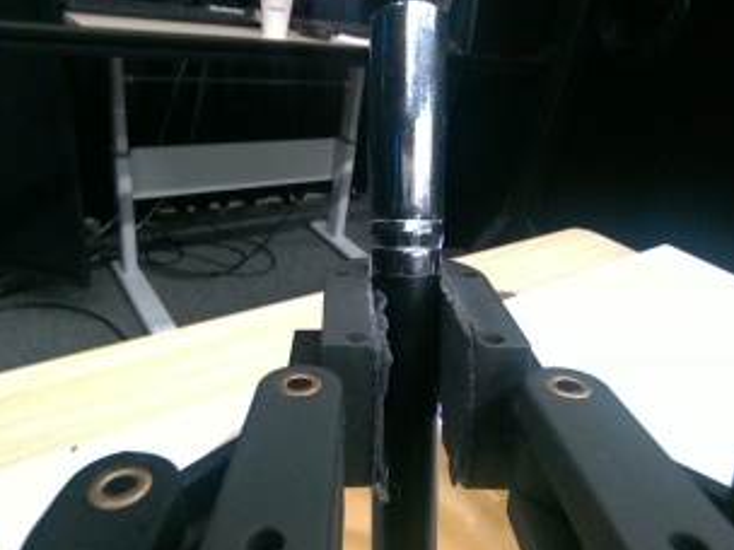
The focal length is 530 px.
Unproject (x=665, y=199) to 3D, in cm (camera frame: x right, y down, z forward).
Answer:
(67.8, -17.3, 120.1)

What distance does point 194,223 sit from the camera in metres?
2.014

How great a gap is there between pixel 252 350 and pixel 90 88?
4.454 feet

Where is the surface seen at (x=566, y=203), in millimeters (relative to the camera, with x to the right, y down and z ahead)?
(572, -205, 1517)

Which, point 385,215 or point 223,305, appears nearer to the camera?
point 385,215

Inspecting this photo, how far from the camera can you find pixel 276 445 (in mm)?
60

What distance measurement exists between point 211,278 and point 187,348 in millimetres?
1407

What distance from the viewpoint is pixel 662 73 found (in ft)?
4.086

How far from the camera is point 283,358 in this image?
362 mm

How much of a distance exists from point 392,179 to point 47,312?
1685 mm

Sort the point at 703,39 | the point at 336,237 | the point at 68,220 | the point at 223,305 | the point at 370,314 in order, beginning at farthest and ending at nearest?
1. the point at 336,237
2. the point at 223,305
3. the point at 68,220
4. the point at 703,39
5. the point at 370,314

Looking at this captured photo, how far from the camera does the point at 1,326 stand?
1.416 metres

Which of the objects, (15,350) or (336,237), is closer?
(15,350)

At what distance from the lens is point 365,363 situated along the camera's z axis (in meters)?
0.078

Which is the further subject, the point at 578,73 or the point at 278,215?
the point at 278,215

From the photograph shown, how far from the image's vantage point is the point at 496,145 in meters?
1.510

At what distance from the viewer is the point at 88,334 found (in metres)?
1.439

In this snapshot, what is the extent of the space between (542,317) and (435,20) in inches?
13.83

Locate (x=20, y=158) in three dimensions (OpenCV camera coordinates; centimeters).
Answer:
(-82.3, -27.8, 121.5)

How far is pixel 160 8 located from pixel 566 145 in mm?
1127

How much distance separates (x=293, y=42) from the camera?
1066 mm

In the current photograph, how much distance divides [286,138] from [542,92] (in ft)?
2.732

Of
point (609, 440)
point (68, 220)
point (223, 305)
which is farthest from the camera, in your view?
point (223, 305)
